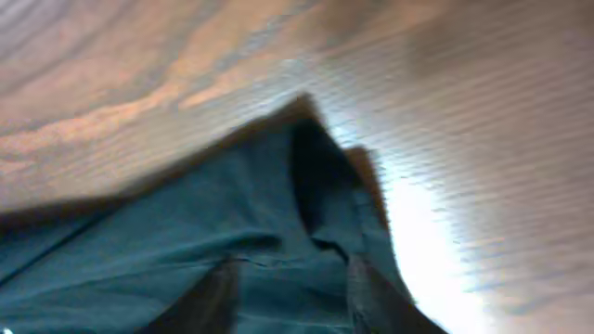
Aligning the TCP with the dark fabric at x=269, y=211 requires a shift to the left.
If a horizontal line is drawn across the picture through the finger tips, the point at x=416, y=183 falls above it.
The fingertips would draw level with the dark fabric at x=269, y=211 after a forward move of 3.1 inches.
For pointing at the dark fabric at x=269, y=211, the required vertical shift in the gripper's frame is down.
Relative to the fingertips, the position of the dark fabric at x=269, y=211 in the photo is higher.
